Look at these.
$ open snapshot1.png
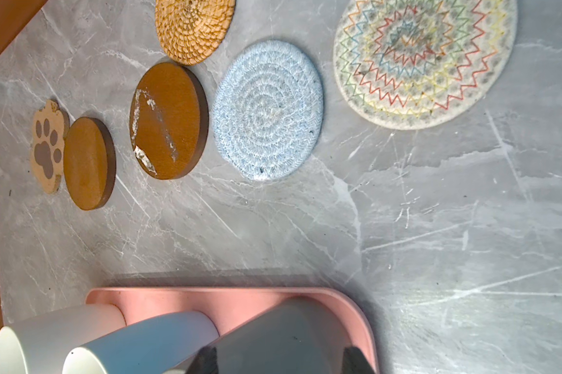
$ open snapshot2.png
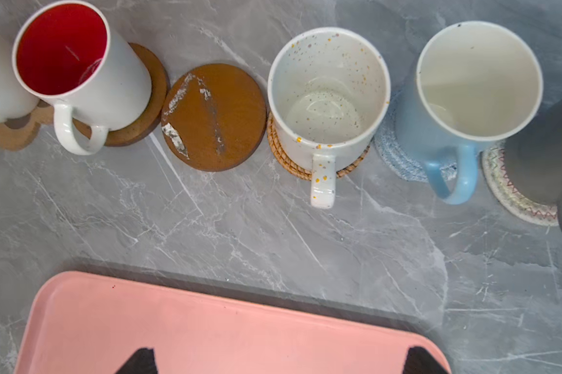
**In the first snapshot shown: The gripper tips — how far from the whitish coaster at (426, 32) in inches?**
7.4in

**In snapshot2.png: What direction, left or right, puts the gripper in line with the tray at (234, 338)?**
left

